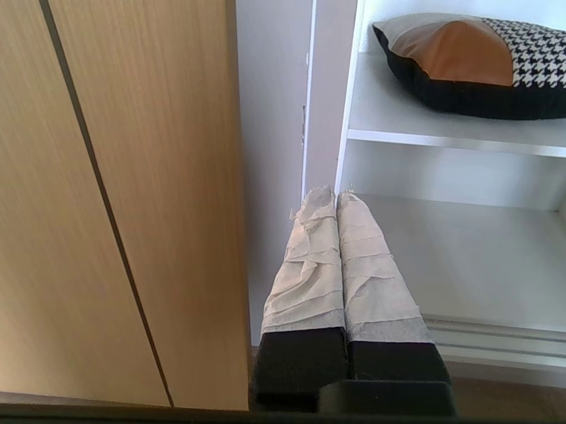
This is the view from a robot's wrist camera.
What's the 3D distance pixel (484,219) to the cushion at pixel (506,64)? A rough figure will do.
667 mm

Find the distance between pixel (84,371) and the camera. A rough figure will do.
674 mm

Pixel (430,282): more than 2000 mm from the lens or not?
no

In this image, is the cushion at pixel (506,64) over 250 mm away from the camera?
yes

Tell me how far into the scene pixel (411,128) sits, measured from the camera. A rough figure will do.
651 mm

Please compare pixel (200,355) and pixel (484,219) and say which is nearer to the camera.
pixel (200,355)

